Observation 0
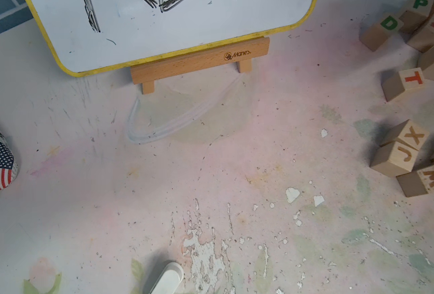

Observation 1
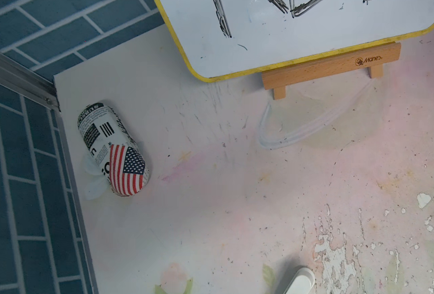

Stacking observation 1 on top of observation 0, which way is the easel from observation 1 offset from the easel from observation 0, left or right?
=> right
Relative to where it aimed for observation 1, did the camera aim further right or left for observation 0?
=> right
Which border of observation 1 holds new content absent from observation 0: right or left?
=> left
